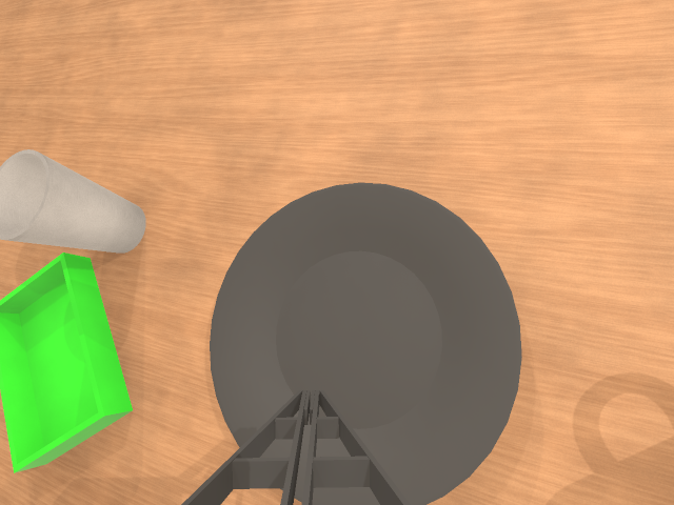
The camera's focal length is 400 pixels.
The spot at (507, 73) — depth (millimeters)? No need to be exact. Return JSON. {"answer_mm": 279}
The cup at pixel (63, 207) — depth (millimeters)? No need to be exact. Return JSON. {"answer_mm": 287}
The spot at (639, 392) — depth (millimeters)? No need to be exact. Return JSON. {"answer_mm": 217}
